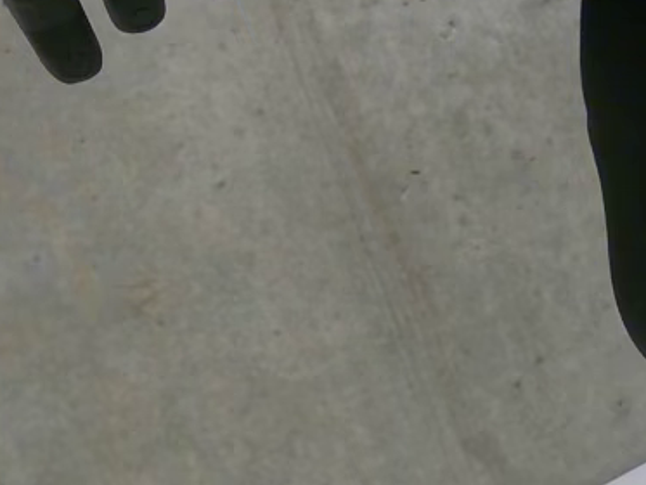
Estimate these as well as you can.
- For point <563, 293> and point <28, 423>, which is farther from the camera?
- point <563, 293>
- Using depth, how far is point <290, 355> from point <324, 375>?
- ~4.4 cm
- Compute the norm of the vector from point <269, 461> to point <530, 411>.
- ~30.7 cm
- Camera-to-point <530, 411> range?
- ~78.4 cm
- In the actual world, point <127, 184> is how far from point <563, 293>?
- ~51.3 cm
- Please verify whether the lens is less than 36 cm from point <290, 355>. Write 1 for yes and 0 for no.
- 0
